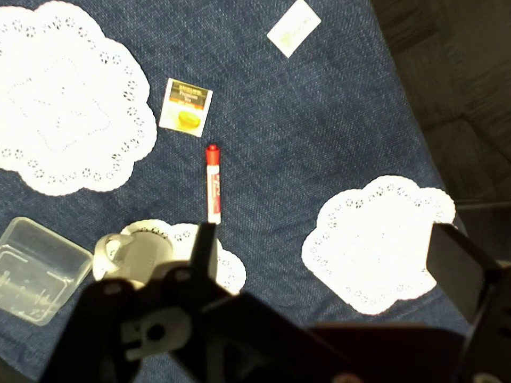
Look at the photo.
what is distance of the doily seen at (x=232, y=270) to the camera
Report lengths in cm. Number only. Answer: 63.2
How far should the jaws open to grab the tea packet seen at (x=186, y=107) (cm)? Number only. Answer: 5.7
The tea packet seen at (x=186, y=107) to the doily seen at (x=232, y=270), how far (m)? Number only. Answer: 0.273
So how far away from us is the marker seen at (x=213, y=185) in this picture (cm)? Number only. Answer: 55.1
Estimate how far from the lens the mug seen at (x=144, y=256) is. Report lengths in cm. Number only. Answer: 52.8
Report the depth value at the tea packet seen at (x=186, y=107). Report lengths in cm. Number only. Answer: 51.0
